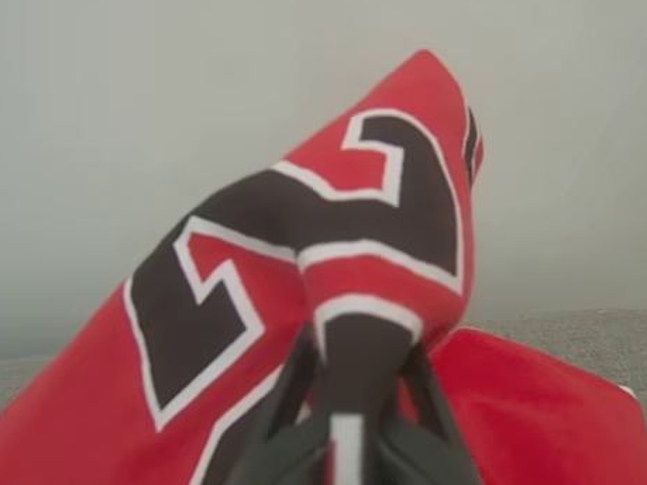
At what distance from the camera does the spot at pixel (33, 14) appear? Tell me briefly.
31.9cm, roughly.
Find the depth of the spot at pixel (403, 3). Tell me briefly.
Looks like 33.4cm.
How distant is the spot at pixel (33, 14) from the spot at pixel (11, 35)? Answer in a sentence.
The distance is about 1.5cm.
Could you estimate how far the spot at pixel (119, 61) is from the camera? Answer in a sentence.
It's 33.9cm away.
